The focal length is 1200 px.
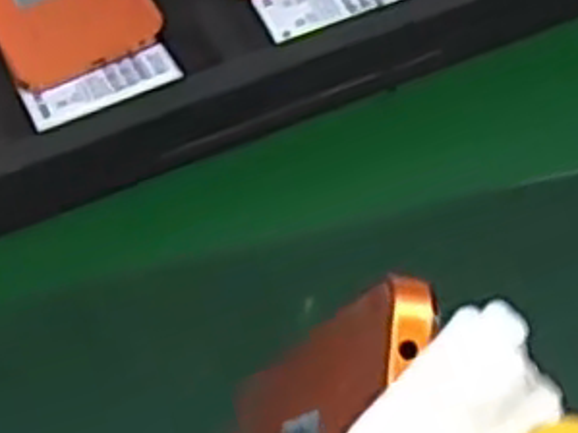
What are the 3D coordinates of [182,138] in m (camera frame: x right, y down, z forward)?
(-0.050, -0.037, 0.560)

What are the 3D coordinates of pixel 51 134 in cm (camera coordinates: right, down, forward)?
(-10.9, -3.8, 54.7)

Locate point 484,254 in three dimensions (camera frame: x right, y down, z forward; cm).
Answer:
(7.6, 1.5, 46.9)

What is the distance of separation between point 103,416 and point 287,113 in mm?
184

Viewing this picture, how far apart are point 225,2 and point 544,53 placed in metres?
0.164

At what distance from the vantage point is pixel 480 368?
22.3 cm

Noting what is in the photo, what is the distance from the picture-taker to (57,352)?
0.488 m

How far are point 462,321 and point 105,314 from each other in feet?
0.982

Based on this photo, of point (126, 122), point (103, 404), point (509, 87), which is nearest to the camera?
point (103, 404)

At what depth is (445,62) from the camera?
589 mm

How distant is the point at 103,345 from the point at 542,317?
17.5 centimetres

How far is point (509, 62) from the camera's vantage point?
0.603 metres

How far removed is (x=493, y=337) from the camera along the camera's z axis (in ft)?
0.748

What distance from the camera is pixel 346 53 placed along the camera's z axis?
1.865 ft

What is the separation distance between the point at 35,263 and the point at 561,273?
0.239 metres

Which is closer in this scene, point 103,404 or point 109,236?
point 103,404

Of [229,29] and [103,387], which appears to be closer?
[103,387]

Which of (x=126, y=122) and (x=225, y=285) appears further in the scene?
(x=126, y=122)

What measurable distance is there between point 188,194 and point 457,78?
14.7 centimetres

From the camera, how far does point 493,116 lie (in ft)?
2.024

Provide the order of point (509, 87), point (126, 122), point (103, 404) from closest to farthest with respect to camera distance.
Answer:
point (103, 404)
point (126, 122)
point (509, 87)

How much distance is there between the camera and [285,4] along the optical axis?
1.930 feet

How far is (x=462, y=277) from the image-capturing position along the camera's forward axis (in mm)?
460
